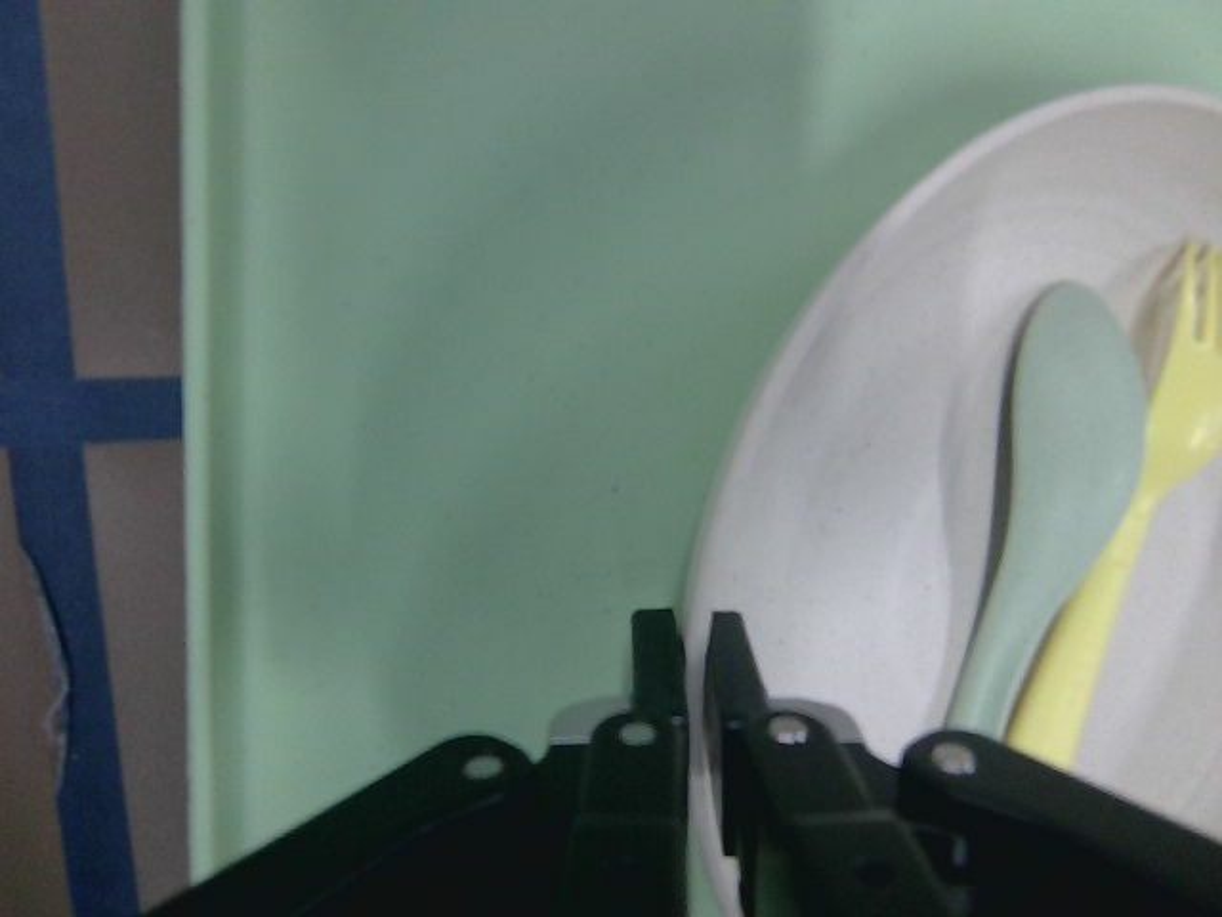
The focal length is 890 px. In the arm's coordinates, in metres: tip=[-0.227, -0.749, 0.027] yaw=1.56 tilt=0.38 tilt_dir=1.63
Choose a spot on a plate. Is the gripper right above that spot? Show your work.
Plate: at (850, 511)
Spot straight below the gripper: (690, 672)
Error right in the picture: about 0.045 m
Error up in the picture: about 0.021 m
Picture right, in the arm's axes = (cos(yaw), sin(yaw)) = (cos(1.56), sin(1.56)) = (0.011, 1.000)
Picture up, in the arm's axes = (-sin(yaw), cos(yaw)) = (-1.000, 0.011)
Move = error right * picture right + error up * picture up = 0.045 * (0.011, 1.000) + 0.021 * (-1.000, 0.011) = (-0.021, 0.045) m
New position = tip + move = (-0.227, -0.749) + (-0.021, 0.045) = (-0.248, -0.704) m
Length of the move = sqrt((-0.021)^2 + 0.045^2) = 0.050 m
Lined up (within 0.02 m)? 0.050 >= 0.02, so no
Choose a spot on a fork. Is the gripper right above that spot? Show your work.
Fork: at (1186, 405)
Spot straight below the gripper: (690, 672)
Error right in the picture: about 0.126 m
Error up in the picture: about 0.040 m
Picture right, in the arm's axes = (cos(yaw), sin(yaw)) = (cos(1.56), sin(1.56)) = (0.011, 1.000)
Picture up, in the arm's axes = (-sin(yaw), cos(yaw)) = (-1.000, 0.011)
Move = error right * picture right + error up * picture up = 0.126 * (0.011, 1.000) + 0.040 * (-1.000, 0.011) = (-0.039, 0.126) m
New position = tip + move = (-0.227, -0.749) + (-0.039, 0.126) = (-0.266, -0.623) m
Length of the move = sqrt((-0.039)^2 + 0.126^2) = 0.132 m
Lined up (within 0.02 m)? 0.132 >= 0.02, so no
